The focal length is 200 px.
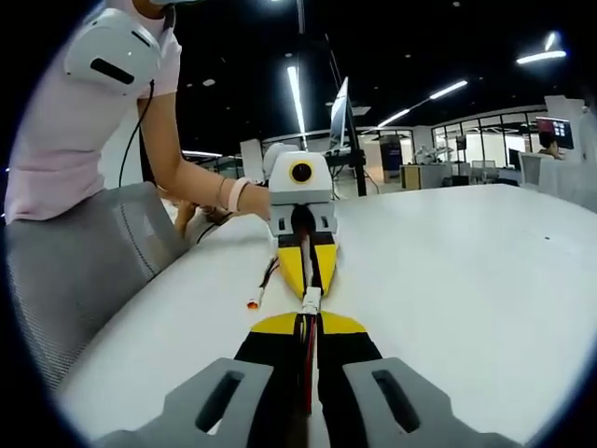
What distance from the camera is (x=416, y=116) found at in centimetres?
452.9

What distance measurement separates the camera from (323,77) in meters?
2.92

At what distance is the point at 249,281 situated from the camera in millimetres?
206

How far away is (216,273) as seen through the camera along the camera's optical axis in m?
0.23

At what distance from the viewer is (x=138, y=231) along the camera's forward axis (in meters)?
0.24

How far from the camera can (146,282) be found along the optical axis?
0.721ft

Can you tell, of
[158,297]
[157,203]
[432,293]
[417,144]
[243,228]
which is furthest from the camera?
[417,144]

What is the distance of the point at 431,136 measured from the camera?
4626 mm

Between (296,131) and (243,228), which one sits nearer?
(243,228)

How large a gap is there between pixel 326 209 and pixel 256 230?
8.90 inches

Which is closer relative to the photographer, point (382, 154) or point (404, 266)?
point (404, 266)

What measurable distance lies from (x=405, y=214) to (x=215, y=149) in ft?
18.12

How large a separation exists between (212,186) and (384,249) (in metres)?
0.29

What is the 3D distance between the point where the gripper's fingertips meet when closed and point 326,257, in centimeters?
5.3

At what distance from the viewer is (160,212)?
1.008 feet

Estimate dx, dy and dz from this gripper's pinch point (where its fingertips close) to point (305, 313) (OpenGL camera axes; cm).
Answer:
(-1.1, -0.2, 0.4)

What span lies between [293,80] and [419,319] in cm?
373.4

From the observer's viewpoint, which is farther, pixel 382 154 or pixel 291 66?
pixel 382 154

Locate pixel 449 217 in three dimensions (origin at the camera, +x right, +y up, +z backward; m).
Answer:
(0.274, 0.021, -0.302)

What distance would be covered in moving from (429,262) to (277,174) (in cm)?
19.7

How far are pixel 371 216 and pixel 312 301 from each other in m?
0.29

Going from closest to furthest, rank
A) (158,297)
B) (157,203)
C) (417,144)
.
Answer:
1. (158,297)
2. (157,203)
3. (417,144)

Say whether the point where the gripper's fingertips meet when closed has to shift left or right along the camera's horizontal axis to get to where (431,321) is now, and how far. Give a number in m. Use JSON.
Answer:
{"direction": "right", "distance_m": 0.077}

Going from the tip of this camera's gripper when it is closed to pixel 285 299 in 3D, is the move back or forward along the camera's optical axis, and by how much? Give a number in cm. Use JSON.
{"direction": "forward", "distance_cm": 4.0}

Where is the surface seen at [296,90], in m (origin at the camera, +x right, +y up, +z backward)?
(-0.164, 2.653, -3.127)

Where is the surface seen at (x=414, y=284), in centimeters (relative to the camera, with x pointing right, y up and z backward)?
(9.8, -5.0, -15.2)

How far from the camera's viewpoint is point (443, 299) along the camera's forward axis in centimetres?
12.2
